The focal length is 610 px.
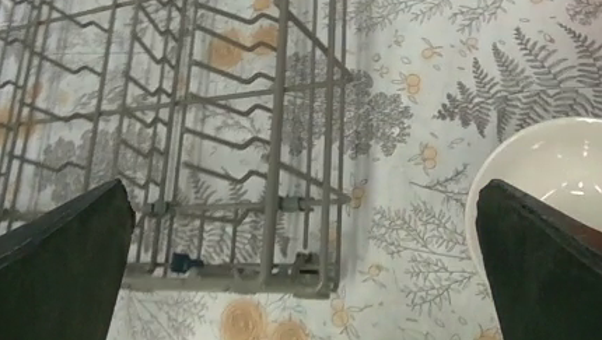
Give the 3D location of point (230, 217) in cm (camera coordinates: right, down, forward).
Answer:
(-5.8, 3.8, 50.2)

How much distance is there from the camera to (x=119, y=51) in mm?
599

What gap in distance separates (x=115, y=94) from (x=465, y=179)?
1.137 ft

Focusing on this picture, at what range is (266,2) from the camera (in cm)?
53.7

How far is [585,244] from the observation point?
10.1cm

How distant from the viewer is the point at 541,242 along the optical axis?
110 millimetres

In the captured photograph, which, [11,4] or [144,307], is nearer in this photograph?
[144,307]

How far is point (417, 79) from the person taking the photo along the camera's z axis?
0.461 m

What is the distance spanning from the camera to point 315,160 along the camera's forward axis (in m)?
0.482

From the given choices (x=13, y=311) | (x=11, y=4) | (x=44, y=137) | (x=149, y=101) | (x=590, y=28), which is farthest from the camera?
(x=11, y=4)

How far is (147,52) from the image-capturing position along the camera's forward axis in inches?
22.05

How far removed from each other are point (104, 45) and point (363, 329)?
0.383 meters

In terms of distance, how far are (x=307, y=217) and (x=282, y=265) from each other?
41mm

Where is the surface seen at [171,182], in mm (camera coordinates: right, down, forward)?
(-113, 10, 534)

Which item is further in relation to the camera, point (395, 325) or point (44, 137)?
point (44, 137)

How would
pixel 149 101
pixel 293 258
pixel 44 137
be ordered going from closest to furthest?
1. pixel 293 258
2. pixel 149 101
3. pixel 44 137

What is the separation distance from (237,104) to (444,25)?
186mm

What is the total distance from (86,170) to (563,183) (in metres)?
0.391

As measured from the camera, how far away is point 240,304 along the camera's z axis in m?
0.481

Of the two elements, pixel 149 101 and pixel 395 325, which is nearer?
pixel 395 325

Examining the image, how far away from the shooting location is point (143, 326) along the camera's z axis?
0.513 meters

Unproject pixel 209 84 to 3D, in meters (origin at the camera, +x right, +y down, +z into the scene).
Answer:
(-0.083, -0.077, 0.542)

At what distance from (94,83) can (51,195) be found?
0.117 m
